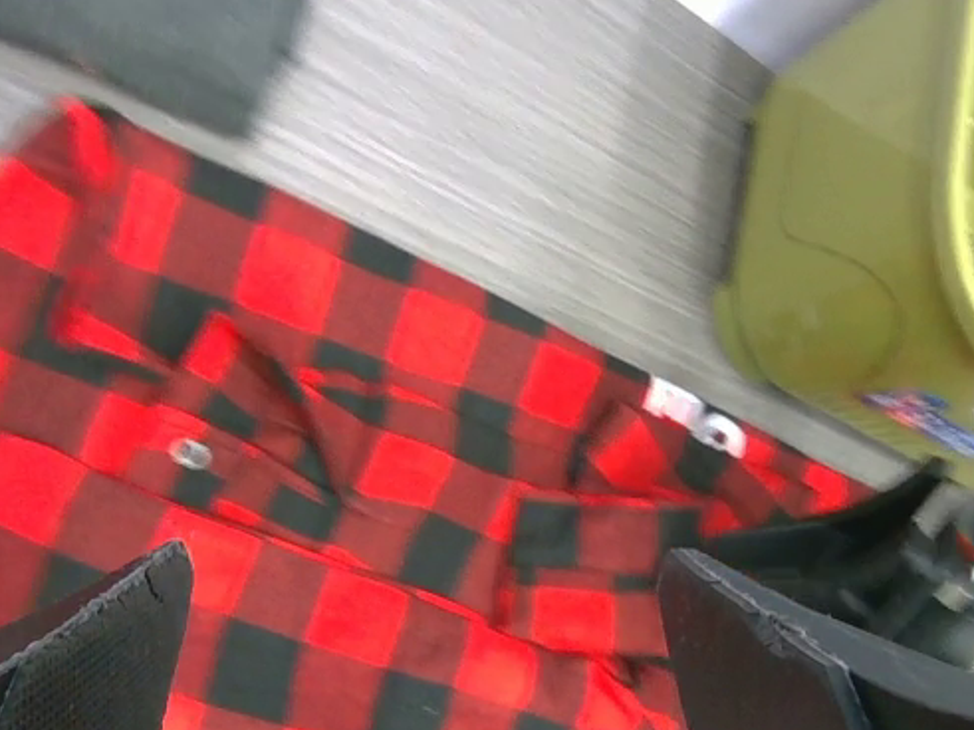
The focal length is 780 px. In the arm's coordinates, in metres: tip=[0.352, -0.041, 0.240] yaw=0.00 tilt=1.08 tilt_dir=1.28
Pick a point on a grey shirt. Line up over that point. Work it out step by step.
Grey shirt: at (114, 30)
Going straight down, the gripper lands at: (203, 570)
Offset right in the image ≈ -0.051 m
Offset up in the image ≈ 0.220 m
Image right, in the arm's axes = (cos(yaw), sin(yaw)) = (cos(0.00), sin(0.00)) = (1.000, 0.000)
Image up, in the arm's axes = (-sin(yaw), cos(yaw)) = (0.000, 1.000)
Move = offset right · image right + offset up · image up = -0.051 · (1.000, 0.000) + 0.220 · (0.000, 1.000) = (-0.051, 0.220) m
New position = tip + move = (0.352, -0.041) + (-0.051, 0.220) = (0.301, 0.179) m
Length of the move = √((-0.051)² + 0.220²) = 0.226 m
Lined up before moving (within 0.02 m)? 0.226 ≥ 0.02, so no
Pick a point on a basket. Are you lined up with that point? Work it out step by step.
Basket: at (865, 211)
Going straight down, the gripper lands at: (203, 570)
Offset right in the image ≈ 0.298 m
Offset up in the image ≈ 0.182 m
Image right, in the arm's axes = (cos(yaw), sin(yaw)) = (cos(0.00), sin(0.00)) = (1.000, 0.000)
Image up, in the arm's axes = (-sin(yaw), cos(yaw)) = (0.000, 1.000)
Move = offset right · image right + offset up · image up = 0.298 · (1.000, 0.000) + 0.182 · (0.000, 1.000) = (0.298, 0.182) m
New position = tip + move = (0.352, -0.041) + (0.298, 0.182) = (0.650, 0.141) m
Length of the move = √(0.298² + 0.182²) = 0.349 m
Lined up (within 0.02 m)? 0.349 ≥ 0.02, so no
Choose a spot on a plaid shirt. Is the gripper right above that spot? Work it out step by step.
Plaid shirt: at (352, 506)
Going straight down, the gripper lands at: (203, 570)
Offset right in the image ≈ 0.067 m
Offset up in the image ≈ 0.030 m
Image right, in the arm's axes = (cos(yaw), sin(yaw)) = (cos(0.00), sin(0.00)) = (1.000, 0.000)
Image up, in the arm's axes = (-sin(yaw), cos(yaw)) = (0.000, 1.000)
Move = offset right · image right + offset up · image up = 0.067 · (1.000, 0.000) + 0.030 · (0.000, 1.000) = (0.067, 0.030) m
New position = tip + move = (0.352, -0.041) + (0.067, 0.030) = (0.419, -0.011) m
Length of the move = √(0.067² + 0.030²) = 0.073 m
Lined up (within 0.02 m)? 0.073 ≥ 0.02, so no
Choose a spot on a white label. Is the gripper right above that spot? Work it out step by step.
White label: at (687, 407)
Going straight down, the gripper lands at: (203, 570)
Offset right in the image ≈ 0.277 m
Offset up in the image ≈ 0.097 m
Image right, in the arm's axes = (cos(yaw), sin(yaw)) = (cos(0.00), sin(0.00)) = (1.000, 0.000)
Image up, in the arm's axes = (-sin(yaw), cos(yaw)) = (0.000, 1.000)
Move = offset right · image right + offset up · image up = 0.277 · (1.000, 0.000) + 0.097 · (0.000, 1.000) = (0.277, 0.097) m
New position = tip + move = (0.352, -0.041) + (0.277, 0.097) = (0.629, 0.056) m
Length of the move = √(0.277² + 0.097²) = 0.293 m
Lined up (within 0.02 m)? 0.293 ≥ 0.02, so no
